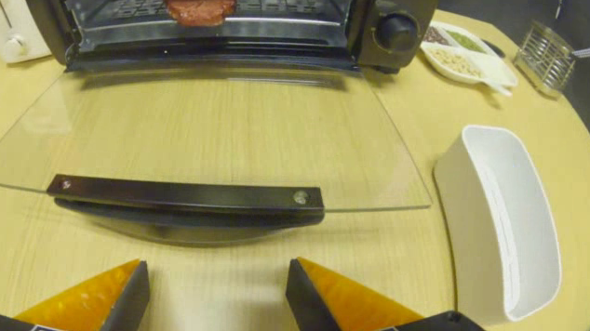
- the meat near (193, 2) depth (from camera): 8 in.
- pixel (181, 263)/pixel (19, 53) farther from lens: Pixel (19, 53).
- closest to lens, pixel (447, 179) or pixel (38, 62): Pixel (447, 179).
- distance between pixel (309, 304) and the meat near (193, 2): 10 in.
